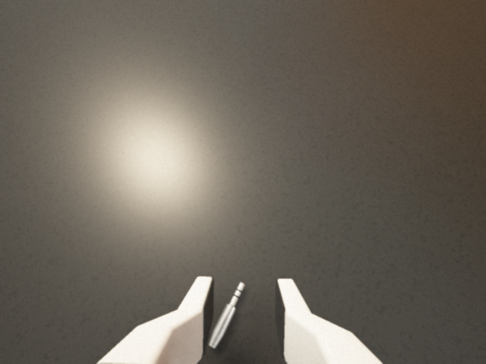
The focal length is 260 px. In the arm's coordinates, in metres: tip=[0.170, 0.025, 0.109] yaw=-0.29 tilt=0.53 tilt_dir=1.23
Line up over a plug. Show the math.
Plug: at (225, 318)
Where the gripper would land: (242, 302)
Gap right in the picture ~ -0.010 m
Gap up in the picture ~ -0.009 m
Picture right, in the arm's axes = (cos(yaw), sin(yaw)) = (cos(-0.29), sin(-0.29)) = (0.958, -0.286)
Picture up, in the arm's axes = (-sin(yaw), cos(yaw)) = (0.286, 0.958)
Move = gap right * picture right + gap up * picture up = -0.010 * (0.958, -0.286) + (-0.009) * (0.286, 0.958) = (-0.012, -0.006) m
Target = tip + move = (0.170, 0.025) + (-0.012, -0.006) = (0.158, 0.019) m
Length of the move = sqrt((-0.012)**2 + (-0.006)**2) = 0.013 m
Lined up to begin with (within 0.02 m)? 0.013 < 0.02, so yes
